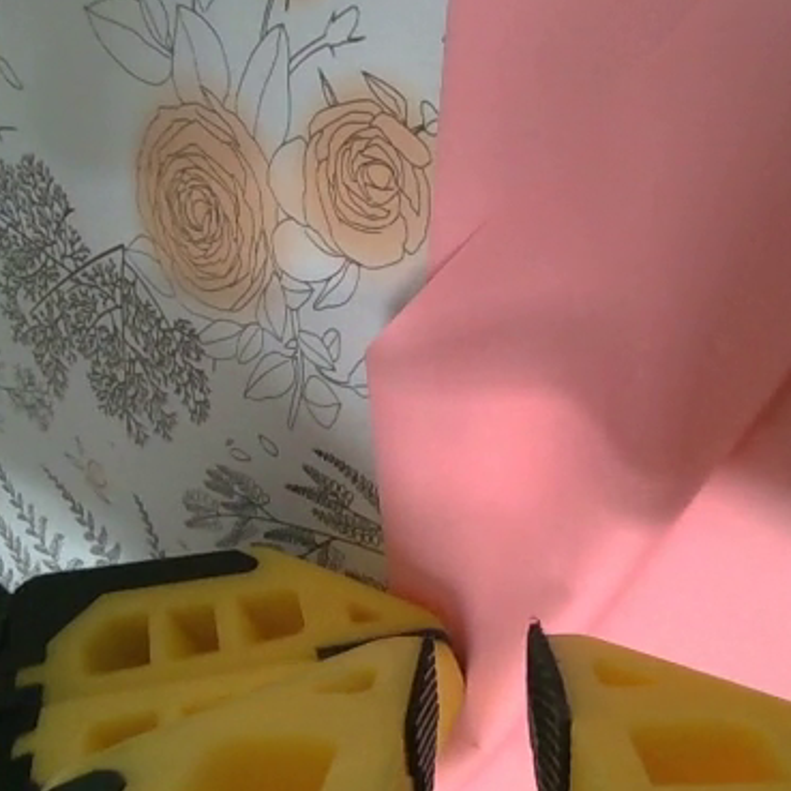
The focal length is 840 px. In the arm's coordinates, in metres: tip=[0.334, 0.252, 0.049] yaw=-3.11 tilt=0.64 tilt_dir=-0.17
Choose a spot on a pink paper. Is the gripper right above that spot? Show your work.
Pink paper: pixel (691, 138)
Going straight down, the gripper lands at: (616, 547)
Error right in the image ≈ 0.008 m
Error up in the image ≈ 0.057 m
Image right, in the arm's axes = (cos(yaw), sin(yaw)) = (cos(-3.11), sin(-3.11)) = (-1.000, -0.032)
Image up, in the arm's axes = (-sin(yaw), cos(yaw)) = (0.032, -1.000)
Move = error right × image right + error up × image up = 0.008 × (-1.000, -0.032) + 0.057 × (0.032, -1.000) = (-0.006, -0.057) m
Goal = tip + move = (0.334, 0.252) + (-0.006, -0.057) = (0.328, 0.195) m
Length of the move = √((-0.006)² + (-0.057)²) = 0.057 m
Lined up (within 0.02 m)? 0.057 ≥ 0.02, so no
